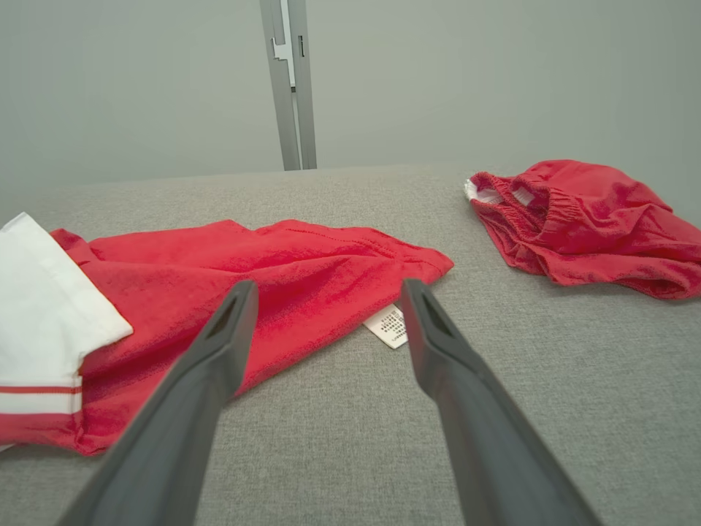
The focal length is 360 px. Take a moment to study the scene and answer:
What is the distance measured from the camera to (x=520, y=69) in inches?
28.20

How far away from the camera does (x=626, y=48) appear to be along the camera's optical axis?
0.701m

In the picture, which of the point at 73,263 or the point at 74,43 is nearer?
the point at 73,263

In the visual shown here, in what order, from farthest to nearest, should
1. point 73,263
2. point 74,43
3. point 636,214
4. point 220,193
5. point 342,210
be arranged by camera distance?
point 74,43 > point 220,193 > point 342,210 > point 636,214 > point 73,263

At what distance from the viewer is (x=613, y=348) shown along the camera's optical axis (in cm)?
23.8

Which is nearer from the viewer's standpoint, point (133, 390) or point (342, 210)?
point (133, 390)

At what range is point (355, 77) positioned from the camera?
0.704m

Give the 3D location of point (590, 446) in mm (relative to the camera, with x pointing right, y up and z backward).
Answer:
(123, -94, -193)

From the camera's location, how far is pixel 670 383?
0.726 feet

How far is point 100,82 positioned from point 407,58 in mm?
606

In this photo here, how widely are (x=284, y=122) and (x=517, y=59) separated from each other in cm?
46.5

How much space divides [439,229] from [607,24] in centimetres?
65.3

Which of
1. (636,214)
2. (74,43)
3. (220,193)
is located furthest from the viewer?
(74,43)

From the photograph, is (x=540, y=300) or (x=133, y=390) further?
(x=540, y=300)

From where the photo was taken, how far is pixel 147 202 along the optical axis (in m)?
0.400

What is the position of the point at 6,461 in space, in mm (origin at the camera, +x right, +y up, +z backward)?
(-192, -112, -176)

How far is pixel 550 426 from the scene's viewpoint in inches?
7.89

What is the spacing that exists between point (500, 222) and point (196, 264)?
0.836ft

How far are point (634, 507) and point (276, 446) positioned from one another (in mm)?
174

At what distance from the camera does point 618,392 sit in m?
0.215

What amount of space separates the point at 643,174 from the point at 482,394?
3.384ft

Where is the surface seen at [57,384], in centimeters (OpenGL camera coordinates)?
(-15.6, -6.5, -17.4)

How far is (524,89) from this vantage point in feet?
2.420
